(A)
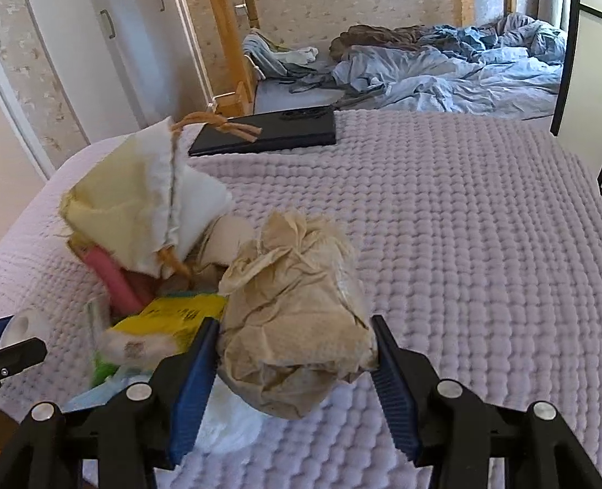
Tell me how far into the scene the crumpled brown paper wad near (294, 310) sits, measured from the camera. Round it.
about 0.10 metres

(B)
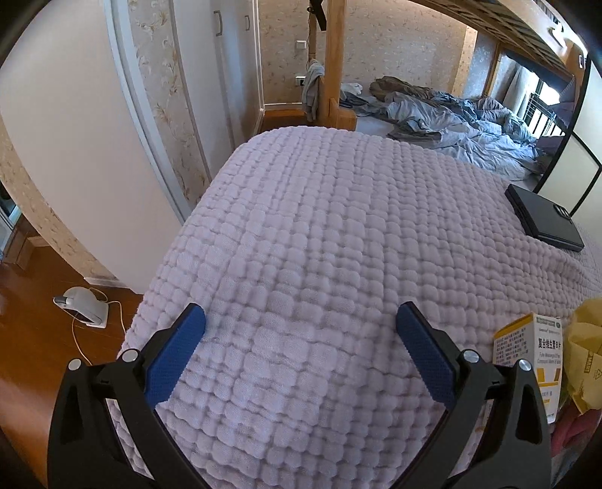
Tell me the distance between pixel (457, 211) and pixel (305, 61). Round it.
about 2.38 metres

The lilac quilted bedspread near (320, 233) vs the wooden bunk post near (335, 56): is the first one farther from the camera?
no

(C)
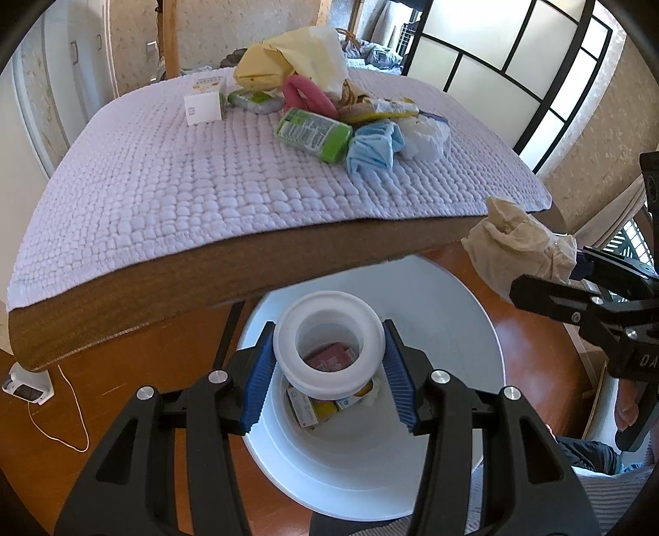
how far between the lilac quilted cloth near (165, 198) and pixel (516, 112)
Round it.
about 1.37 metres

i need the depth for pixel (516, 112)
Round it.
about 0.76 metres

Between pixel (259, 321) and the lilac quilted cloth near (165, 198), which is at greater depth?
pixel (259, 321)

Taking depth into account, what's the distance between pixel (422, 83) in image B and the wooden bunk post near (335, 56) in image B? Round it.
about 1.95 metres

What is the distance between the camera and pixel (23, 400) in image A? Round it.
about 0.19 metres

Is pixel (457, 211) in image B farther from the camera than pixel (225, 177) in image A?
no

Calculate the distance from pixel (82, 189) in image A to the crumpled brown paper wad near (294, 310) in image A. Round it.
about 0.20 metres

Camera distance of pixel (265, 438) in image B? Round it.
about 0.08 metres

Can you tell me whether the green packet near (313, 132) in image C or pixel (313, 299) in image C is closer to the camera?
pixel (313, 299) in image C

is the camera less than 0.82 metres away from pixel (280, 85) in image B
no

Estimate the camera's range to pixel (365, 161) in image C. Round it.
about 0.17 metres

